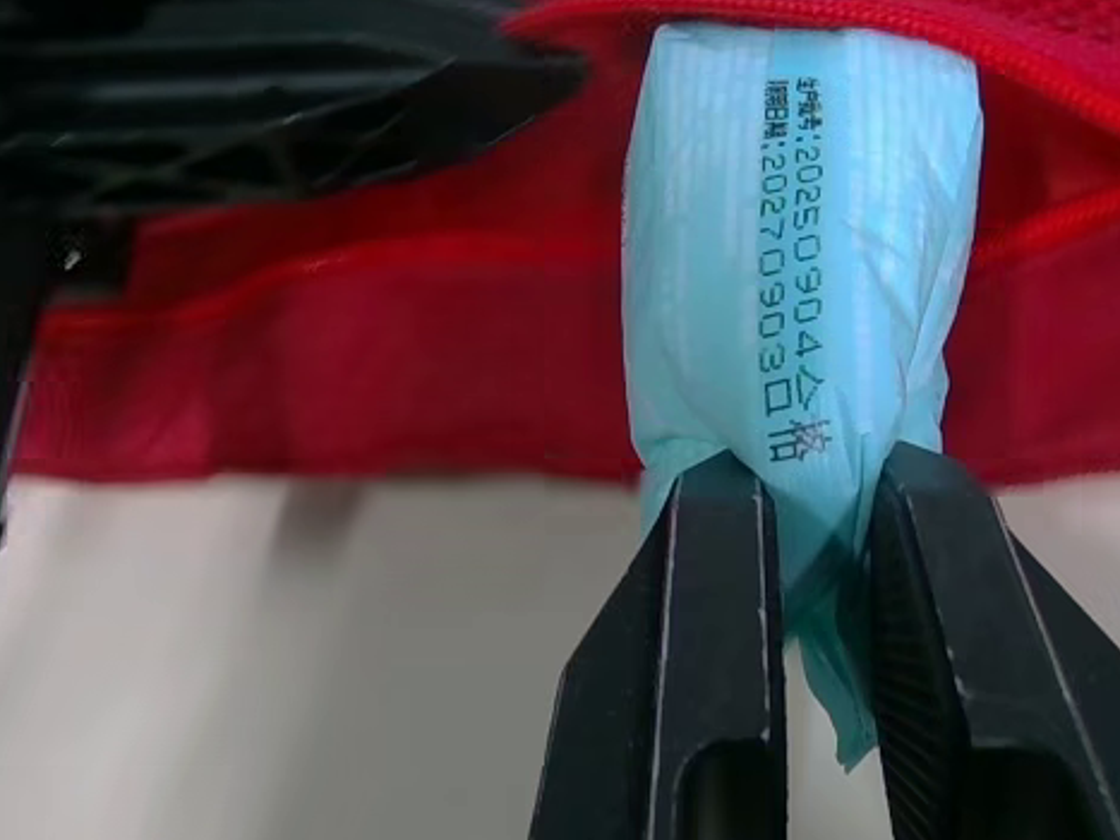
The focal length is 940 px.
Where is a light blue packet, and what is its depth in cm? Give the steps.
Location: (804, 229)
Edge pixels: (625, 365), (943, 413)
Span in the image = √((943 − 625)² + (413 − 365)²) = 322 px
Real span ≈ 3.3 cm
Depth = focal length × real span / span in the image = 940 × 3.3 / 322 = 9.6 cm
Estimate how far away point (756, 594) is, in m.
0.067
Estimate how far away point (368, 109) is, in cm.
13.0
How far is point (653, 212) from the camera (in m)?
0.099
